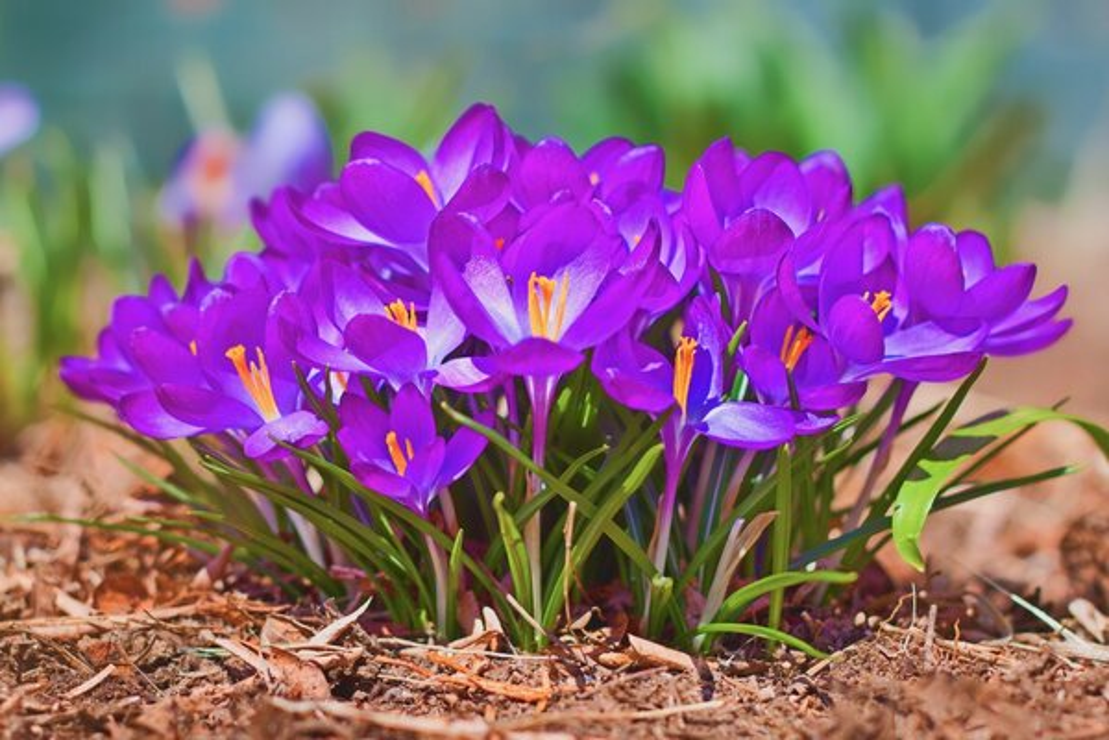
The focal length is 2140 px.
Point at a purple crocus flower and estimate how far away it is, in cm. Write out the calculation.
Pixel: (692, 400)
Opposite edges: (627, 333), (743, 448)
Span in pixels = √((743 − 627)² + (448 − 333)²) = 163 px
Real span ≈ 3.9 cm
Distance = focal length × real span ÷ span in pixels = 2140 × 3.9 ÷ 163 = 51.2 cm
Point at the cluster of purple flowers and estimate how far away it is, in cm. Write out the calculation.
Pixel: (557, 306)
Opposite edges: (61, 365), (1060, 291)
Span in pixels = √((1060 − 61)² + (365 − 291)²) = 1002 px
Real span ≈ 24.6 cm
Distance = focal length × real span ÷ span in pixels = 2140 × 24.6 ÷ 1002 = 52.5 cm
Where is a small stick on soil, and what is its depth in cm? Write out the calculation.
Pixel: (607, 715)
Opposite edges: (498, 724), (723, 705)
Span in pixels = √((723 − 498)² + (724 − 705)²) = 226 px
Real span ≈ 5.2 cm
Distance = focal length × real span ÷ span in pixels = 2140 × 5.2 ÷ 226 = 49.2 cm
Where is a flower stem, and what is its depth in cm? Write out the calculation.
Pixel: (536, 483)
Opposite edges: (533, 615), (540, 378)
Span in pixels = √((540 − 533)² + (615 − 378)²) = 237 px
Real span ≈ 5.6 cm
Distance = focal length × real span ÷ span in pixels = 2140 × 5.6 ÷ 237 = 50.6 cm
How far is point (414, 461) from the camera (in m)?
0.503
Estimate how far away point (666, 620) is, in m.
0.551
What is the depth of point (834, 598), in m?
0.579
